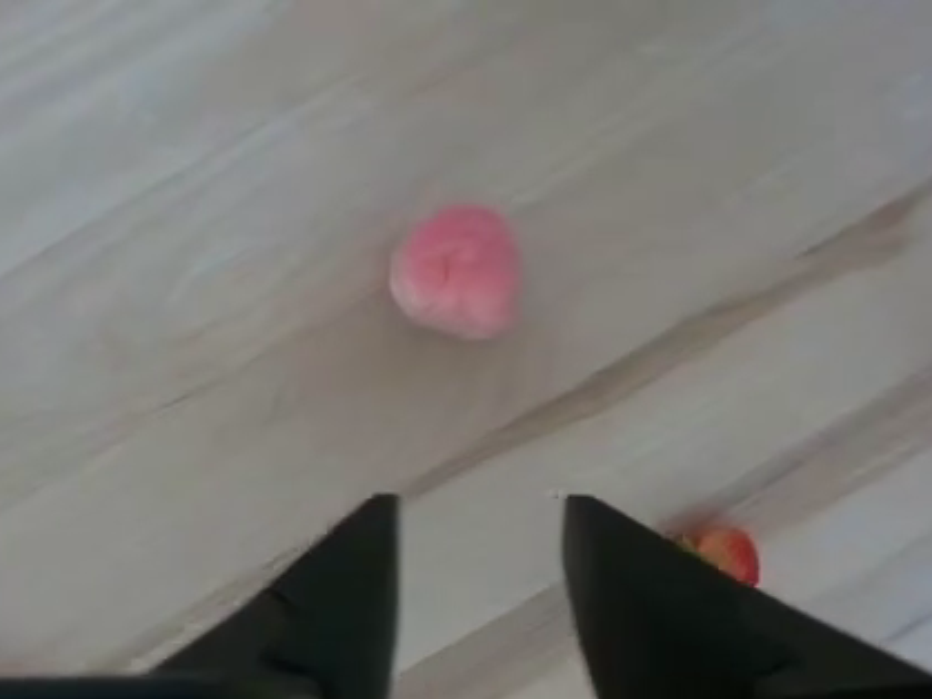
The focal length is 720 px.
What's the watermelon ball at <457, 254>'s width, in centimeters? Around 2.9 cm
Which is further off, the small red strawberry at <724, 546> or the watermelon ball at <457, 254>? The small red strawberry
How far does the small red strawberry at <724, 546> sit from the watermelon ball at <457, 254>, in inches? Around 4.2 in
